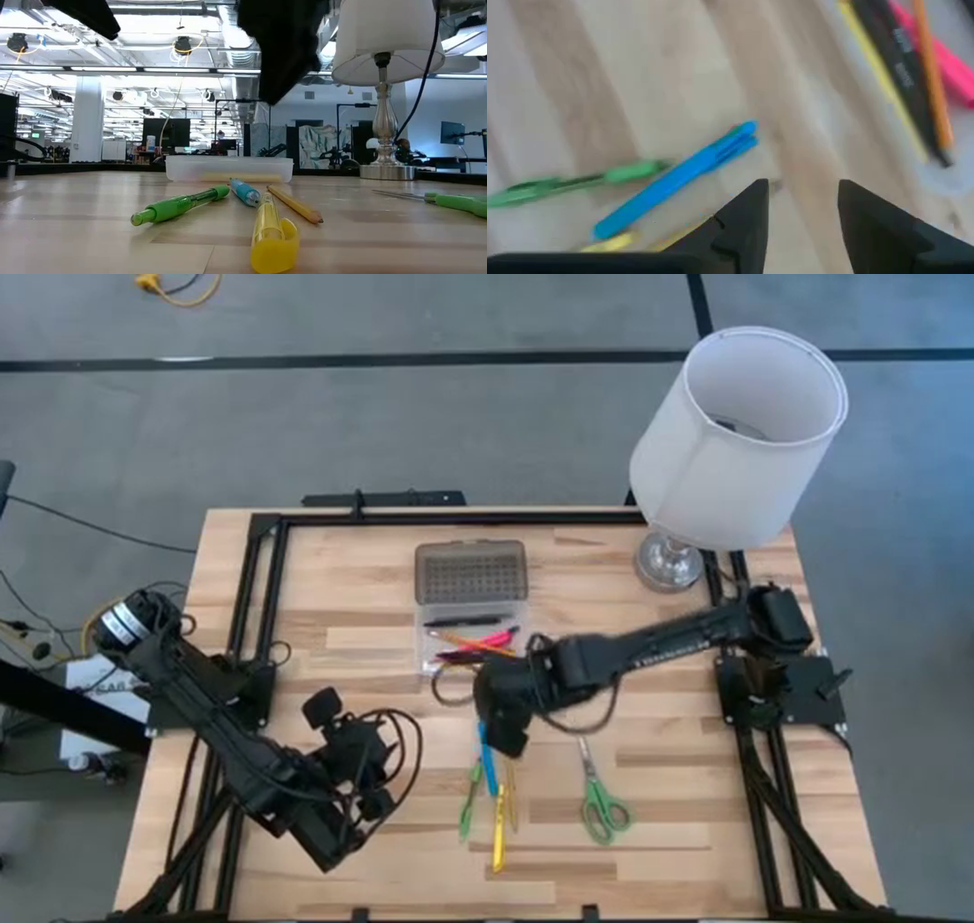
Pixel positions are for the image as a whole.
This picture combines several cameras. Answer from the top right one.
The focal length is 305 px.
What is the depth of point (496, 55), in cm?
22.3
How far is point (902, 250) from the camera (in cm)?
6.3
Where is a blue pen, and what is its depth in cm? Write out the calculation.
Pixel: (678, 179)
Opposite edges: (593, 234), (756, 130)
Apparent size = sqrt((756 - 593)^2 + (234 - 130)^2) = 193 px
True size ≈ 13.3 cm
Depth = focal length * true size / apparent size = 305 * 13.3 / 193 = 21.0 cm
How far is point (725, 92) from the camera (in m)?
0.225
